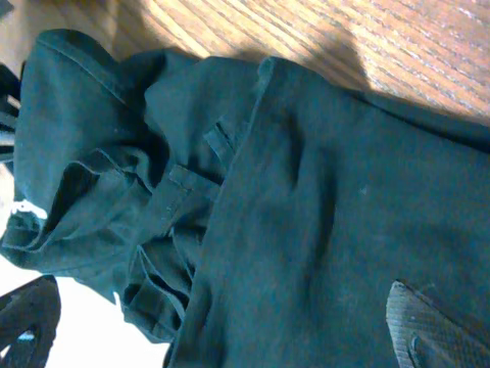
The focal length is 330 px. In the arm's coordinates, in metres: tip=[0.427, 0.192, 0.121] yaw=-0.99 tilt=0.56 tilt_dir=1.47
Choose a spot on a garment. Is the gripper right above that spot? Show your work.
Garment: pixel (250, 190)
Going straight down, the gripper lands at: (307, 227)
Gap right in the picture ≈ -0.034 m
Gap up in the picture ≈ 0.021 m
Picture right, in the arm's axes = (cos(yaw), sin(yaw)) = (cos(-0.99), sin(-0.99)) = (0.549, -0.836)
Picture up, in the arm's axes = (-sin(yaw), cos(yaw)) = (0.836, 0.549)
Move = gap right × picture right + gap up × picture up = -0.034 × (0.549, -0.836) + 0.021 × (0.836, 0.549) = (-0.001, 0.040) m
New position = tip + move = (0.427, 0.192) + (-0.001, 0.040) = (0.426, 0.232) m
Distance to move = √((-0.001)² + 0.040²) = 0.040 m
Lined up (within 0.02 m)? 0.040 ≥ 0.02, so no
